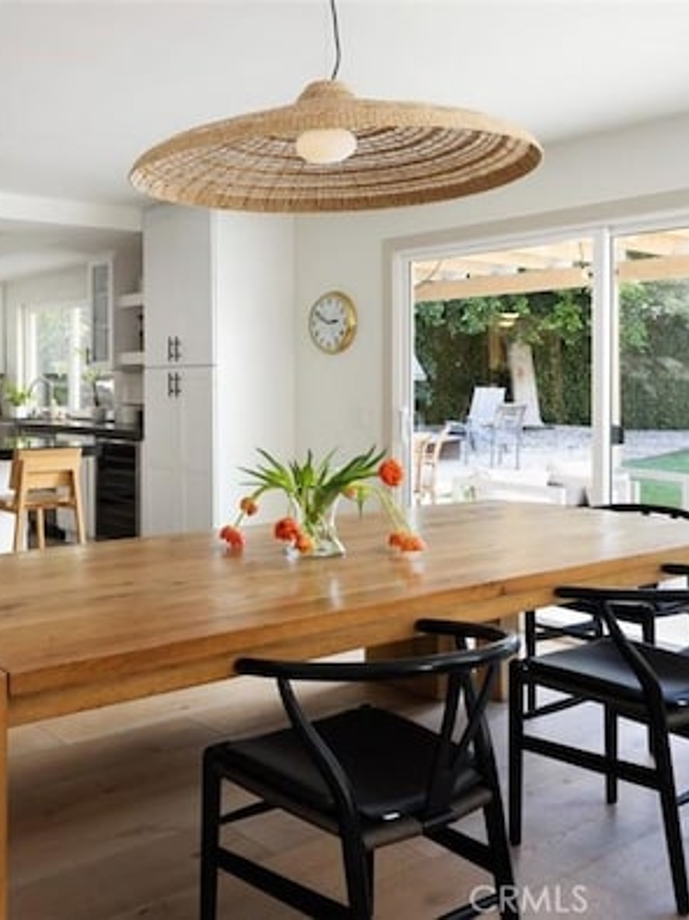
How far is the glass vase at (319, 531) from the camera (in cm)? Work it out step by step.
Opposite edges: (338, 497), (338, 556)
Physical size: about 16.2 cm
Size in pixels = 556 - 497 = 59 px
Focal length: about 960 px
Depth = focal length * physical size / size in pixels = 960 * 16.2 / 59 = 263.6 cm
